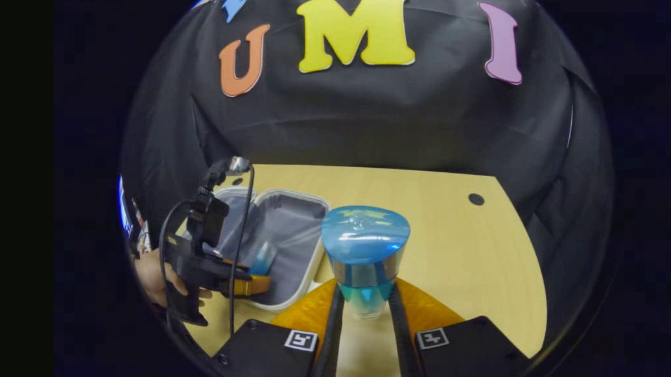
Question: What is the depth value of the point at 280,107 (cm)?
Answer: 67.6

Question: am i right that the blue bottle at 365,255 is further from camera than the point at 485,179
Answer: No.

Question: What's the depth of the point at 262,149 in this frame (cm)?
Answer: 80.2

